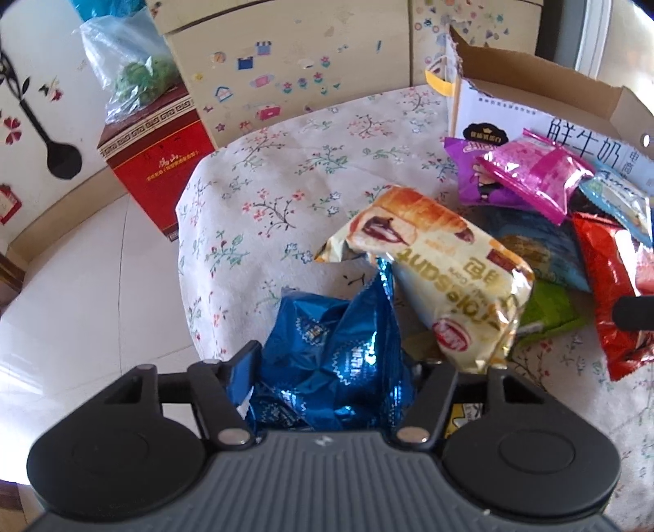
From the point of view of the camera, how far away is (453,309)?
130 millimetres

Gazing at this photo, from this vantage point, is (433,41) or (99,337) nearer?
(433,41)

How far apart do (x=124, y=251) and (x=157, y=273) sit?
0.538 ft

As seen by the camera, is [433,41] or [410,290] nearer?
[410,290]

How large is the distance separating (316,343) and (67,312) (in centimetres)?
82.7

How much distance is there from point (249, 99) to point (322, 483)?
0.356 meters

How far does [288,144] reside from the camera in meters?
0.294

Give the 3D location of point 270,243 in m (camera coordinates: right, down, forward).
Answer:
(-0.038, -0.023, 0.221)

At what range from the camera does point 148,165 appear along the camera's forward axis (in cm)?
47.2

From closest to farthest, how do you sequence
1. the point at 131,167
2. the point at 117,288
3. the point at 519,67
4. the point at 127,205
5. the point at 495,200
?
1. the point at 495,200
2. the point at 519,67
3. the point at 131,167
4. the point at 117,288
5. the point at 127,205

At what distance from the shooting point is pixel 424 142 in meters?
0.265

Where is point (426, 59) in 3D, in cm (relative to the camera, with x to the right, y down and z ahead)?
(13.6, -28.3, 31.0)

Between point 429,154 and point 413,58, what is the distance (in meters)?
0.175

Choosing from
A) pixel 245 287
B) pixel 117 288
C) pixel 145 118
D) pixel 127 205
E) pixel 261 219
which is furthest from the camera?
pixel 127 205

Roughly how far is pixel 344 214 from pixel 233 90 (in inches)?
8.01

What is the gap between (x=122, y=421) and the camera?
5.6 centimetres

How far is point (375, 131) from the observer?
285 mm

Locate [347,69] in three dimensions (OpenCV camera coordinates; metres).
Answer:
(0.029, -0.243, 0.301)

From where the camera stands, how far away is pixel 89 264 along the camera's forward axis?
0.665 meters

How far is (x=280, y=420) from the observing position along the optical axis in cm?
12.0

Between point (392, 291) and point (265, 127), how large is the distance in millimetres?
294

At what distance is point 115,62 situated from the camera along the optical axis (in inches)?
13.60
